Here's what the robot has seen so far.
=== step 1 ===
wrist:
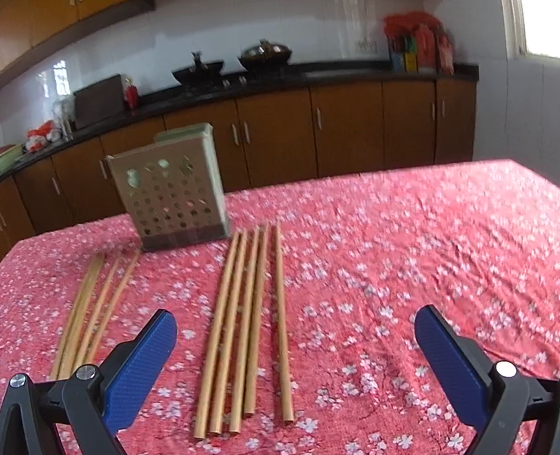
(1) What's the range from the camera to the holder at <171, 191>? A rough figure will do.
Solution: I'd say 0.33 m.
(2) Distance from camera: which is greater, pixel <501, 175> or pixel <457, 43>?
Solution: Pixel <457, 43> is the more distant one.
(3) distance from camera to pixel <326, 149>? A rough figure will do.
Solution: The depth is 1.52 m.
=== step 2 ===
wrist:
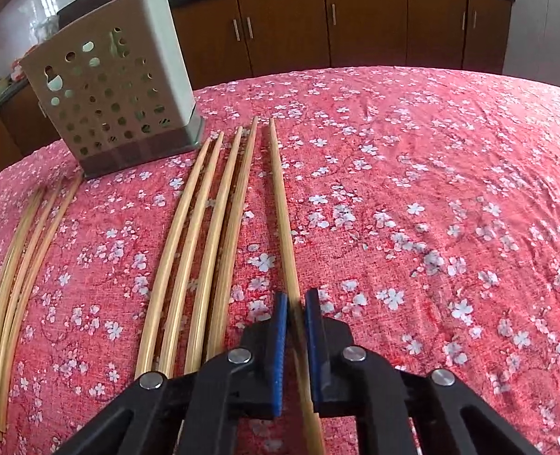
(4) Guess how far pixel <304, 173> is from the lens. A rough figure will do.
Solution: Estimated at 0.19 m.
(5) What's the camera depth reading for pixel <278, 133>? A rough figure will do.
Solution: It's about 0.23 m away.
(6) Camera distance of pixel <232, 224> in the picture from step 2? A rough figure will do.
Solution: Looks like 0.16 m.
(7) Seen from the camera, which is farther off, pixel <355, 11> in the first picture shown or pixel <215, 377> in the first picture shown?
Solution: Looks like pixel <355, 11> in the first picture shown.
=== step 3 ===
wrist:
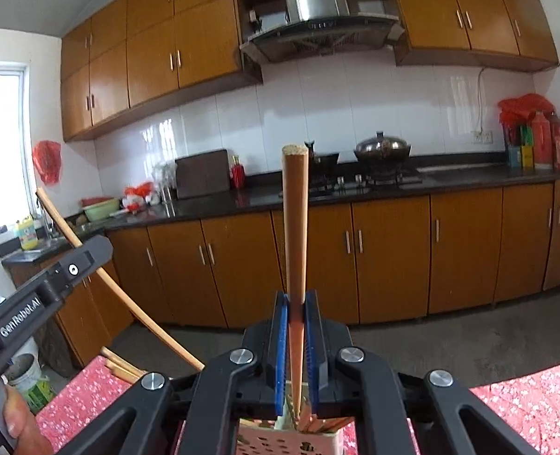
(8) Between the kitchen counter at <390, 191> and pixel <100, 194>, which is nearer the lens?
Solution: The kitchen counter at <390, 191> is nearer.
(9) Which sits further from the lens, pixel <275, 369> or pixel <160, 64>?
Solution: Pixel <160, 64> sits farther back.
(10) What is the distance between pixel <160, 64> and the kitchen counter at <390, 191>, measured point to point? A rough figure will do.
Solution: 1.52 m
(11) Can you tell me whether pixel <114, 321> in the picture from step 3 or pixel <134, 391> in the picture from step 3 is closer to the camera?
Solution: I'd say pixel <134, 391> in the picture from step 3.
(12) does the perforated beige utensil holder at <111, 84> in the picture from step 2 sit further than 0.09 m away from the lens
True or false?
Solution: true
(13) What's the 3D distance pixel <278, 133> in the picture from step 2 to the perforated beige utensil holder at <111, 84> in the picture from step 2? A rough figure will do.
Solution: My estimate is 0.14 m.
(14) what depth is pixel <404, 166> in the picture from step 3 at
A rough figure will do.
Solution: It's roughly 1.68 m from the lens.
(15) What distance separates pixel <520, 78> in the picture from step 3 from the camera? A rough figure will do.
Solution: The camera is 1.30 m from pixel <520, 78> in the picture from step 3.
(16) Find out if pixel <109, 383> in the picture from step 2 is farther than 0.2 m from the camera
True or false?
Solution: false
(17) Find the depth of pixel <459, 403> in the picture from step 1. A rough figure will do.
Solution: The depth is 0.06 m.
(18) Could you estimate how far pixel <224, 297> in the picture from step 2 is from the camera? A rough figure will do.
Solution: Somewhere near 0.13 m.
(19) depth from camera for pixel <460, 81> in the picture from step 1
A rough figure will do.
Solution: 1.38 m from the camera.
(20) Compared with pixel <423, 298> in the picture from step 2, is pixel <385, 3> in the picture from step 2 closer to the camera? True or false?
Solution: false
